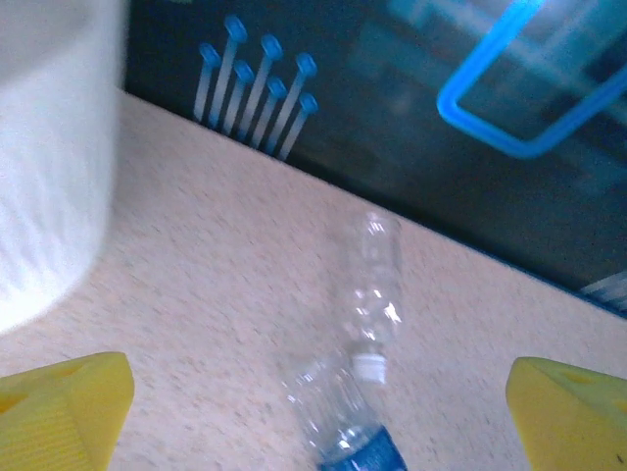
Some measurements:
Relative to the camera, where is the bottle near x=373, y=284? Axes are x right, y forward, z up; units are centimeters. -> (5.7, 36.2, -4.6)
